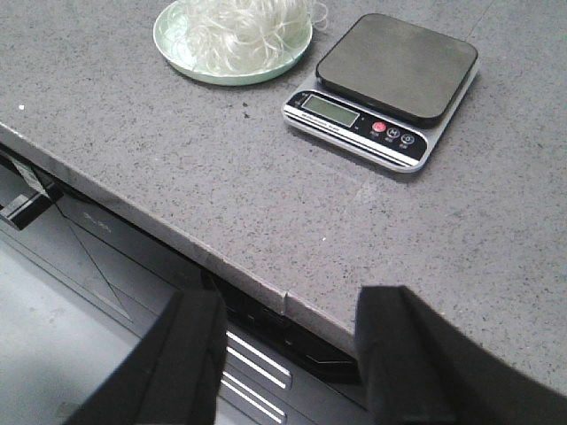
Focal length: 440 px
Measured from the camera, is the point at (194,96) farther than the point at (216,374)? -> yes
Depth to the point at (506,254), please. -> 0.362 m
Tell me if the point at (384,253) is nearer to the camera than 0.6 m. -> yes
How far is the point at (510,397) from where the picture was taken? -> 0.068 m
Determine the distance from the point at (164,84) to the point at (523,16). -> 0.476 m
